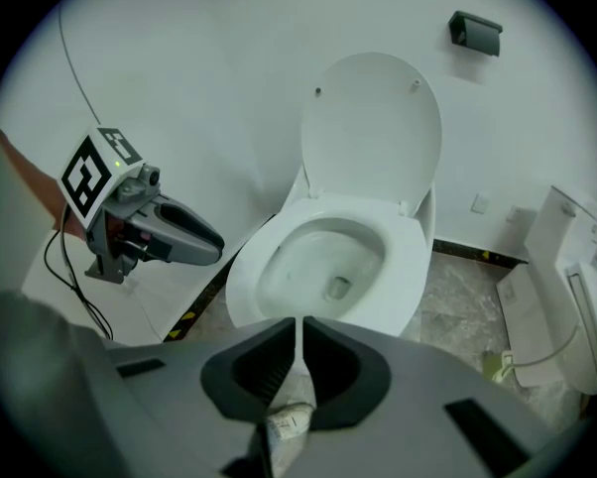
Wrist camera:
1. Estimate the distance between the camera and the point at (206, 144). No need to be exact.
605 mm
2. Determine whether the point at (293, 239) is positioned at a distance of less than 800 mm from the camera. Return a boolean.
true
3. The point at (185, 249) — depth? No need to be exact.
116 mm
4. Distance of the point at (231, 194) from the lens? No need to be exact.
820 mm
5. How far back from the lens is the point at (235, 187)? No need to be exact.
833 mm
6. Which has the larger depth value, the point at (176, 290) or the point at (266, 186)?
the point at (266, 186)
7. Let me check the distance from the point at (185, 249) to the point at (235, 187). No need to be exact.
830 mm
